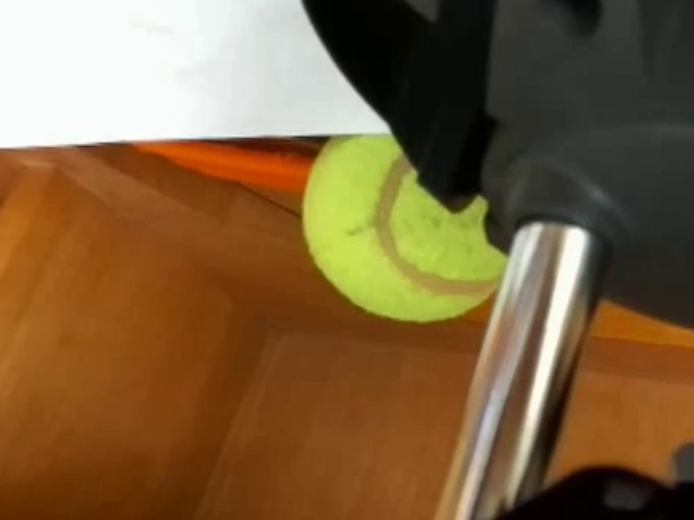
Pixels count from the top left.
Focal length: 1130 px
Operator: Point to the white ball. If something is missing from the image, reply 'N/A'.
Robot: N/A
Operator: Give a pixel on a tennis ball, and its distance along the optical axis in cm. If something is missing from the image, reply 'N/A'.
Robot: <396, 230>, 30 centimeters
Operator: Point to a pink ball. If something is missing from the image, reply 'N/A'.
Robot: N/A
